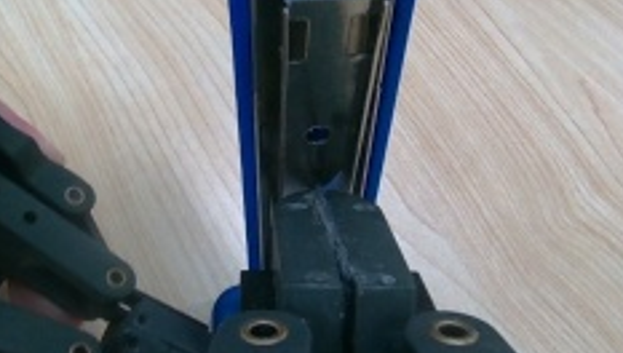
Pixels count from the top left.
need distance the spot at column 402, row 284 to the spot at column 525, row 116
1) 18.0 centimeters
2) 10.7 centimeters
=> 1
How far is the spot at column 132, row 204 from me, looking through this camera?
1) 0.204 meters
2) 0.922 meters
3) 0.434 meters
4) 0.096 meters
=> 1
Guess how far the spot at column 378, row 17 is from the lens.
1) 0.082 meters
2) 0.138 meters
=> 1
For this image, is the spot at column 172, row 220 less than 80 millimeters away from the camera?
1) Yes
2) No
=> 2
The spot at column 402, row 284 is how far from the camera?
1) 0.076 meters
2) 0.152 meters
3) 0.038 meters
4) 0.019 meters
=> 1
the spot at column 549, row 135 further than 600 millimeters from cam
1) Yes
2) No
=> 2
